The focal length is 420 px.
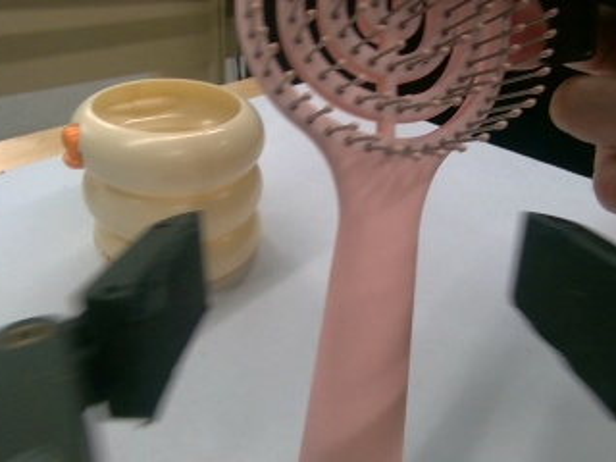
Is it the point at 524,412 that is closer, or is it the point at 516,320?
the point at 524,412

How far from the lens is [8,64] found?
1.25 m

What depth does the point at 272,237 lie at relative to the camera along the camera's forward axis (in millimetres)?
306

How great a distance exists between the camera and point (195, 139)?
0.20 metres

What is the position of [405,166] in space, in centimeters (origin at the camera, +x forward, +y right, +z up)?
(10.9, 2.5, 1.7)

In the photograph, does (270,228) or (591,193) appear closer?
(270,228)

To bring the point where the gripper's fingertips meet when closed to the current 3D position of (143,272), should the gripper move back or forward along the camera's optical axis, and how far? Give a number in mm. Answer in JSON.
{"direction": "back", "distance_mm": 42}

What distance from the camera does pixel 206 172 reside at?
0.681 feet

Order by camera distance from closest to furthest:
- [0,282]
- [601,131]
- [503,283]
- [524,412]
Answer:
1. [601,131]
2. [524,412]
3. [0,282]
4. [503,283]

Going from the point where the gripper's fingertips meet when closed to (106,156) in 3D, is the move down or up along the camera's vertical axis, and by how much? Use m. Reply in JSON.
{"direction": "up", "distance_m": 0.037}

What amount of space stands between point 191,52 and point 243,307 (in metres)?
1.64

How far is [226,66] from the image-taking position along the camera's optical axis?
70.89 inches

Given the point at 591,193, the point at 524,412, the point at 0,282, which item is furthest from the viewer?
the point at 591,193

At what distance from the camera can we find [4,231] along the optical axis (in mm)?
283

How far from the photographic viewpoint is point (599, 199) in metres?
0.13

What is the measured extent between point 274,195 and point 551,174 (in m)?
0.29

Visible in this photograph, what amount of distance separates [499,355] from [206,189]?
18.9 cm

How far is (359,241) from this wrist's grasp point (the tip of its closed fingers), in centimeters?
0.2

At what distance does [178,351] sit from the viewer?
0.264ft

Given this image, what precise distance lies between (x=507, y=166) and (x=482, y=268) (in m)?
0.18

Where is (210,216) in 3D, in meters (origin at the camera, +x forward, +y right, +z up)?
(0.225, -0.052, 0.008)

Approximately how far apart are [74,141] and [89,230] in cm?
10.4

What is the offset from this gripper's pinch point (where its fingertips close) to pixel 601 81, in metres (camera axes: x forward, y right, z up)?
(0.011, 0.076, 0.047)

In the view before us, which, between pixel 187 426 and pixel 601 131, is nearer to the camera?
pixel 601 131

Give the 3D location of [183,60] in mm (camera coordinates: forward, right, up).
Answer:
(1645, -486, 668)

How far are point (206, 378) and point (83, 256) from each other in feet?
0.41

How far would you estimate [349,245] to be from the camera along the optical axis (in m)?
0.11
